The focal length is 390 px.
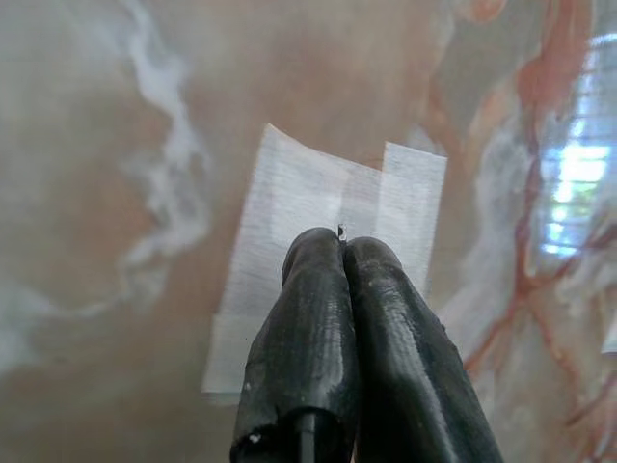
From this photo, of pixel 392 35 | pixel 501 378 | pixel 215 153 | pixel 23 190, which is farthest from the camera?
pixel 501 378

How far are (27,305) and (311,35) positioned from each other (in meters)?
0.107

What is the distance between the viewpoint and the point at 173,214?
10.7 cm

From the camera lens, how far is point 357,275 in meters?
0.076

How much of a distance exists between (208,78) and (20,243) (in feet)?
0.205

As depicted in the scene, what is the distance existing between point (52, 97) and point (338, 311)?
83 mm

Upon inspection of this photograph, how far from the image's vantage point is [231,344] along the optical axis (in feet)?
0.395

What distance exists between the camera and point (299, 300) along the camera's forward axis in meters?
0.063

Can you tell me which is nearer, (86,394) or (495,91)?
(86,394)

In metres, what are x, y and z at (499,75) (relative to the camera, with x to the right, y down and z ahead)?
(0.079, -0.062, 0.157)

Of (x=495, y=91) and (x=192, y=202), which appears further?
(x=495, y=91)

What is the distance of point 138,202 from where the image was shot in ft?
0.336

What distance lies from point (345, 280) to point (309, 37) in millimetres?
81

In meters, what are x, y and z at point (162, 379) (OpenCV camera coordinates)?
(-0.042, 0.045, 0.111)

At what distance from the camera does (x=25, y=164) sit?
0.089 m

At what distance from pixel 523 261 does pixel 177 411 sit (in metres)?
0.167

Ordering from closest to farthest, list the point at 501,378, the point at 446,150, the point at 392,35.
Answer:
the point at 392,35 → the point at 446,150 → the point at 501,378

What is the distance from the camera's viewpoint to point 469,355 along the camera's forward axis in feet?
0.603

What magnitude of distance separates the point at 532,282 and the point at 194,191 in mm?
177

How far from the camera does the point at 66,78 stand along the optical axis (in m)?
0.090

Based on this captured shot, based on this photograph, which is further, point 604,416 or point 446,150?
point 604,416

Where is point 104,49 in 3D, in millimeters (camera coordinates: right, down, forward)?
(-49, -43, 93)

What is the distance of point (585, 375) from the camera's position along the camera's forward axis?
254 millimetres
